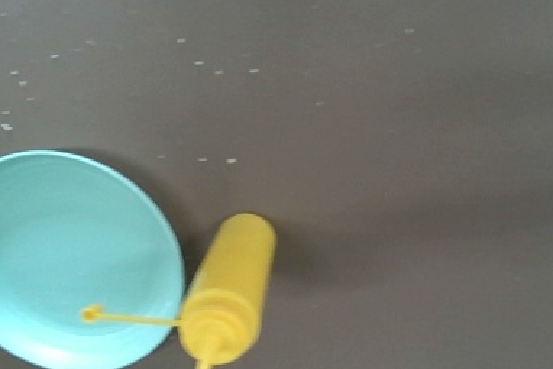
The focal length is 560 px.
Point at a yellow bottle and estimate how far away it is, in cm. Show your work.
Pixel: (223, 306)
Edges: (190, 286), (264, 301)
Span in pixels = sqrt((264 - 190)**2 + (301 - 286)**2) = 76 px
Real span ~ 4.6 cm
Depth = focal length * real span / span in pixels = 560 * 4.6 / 76 = 33.9 cm
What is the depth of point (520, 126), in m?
0.421
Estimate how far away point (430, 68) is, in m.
0.409
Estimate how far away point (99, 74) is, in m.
0.421
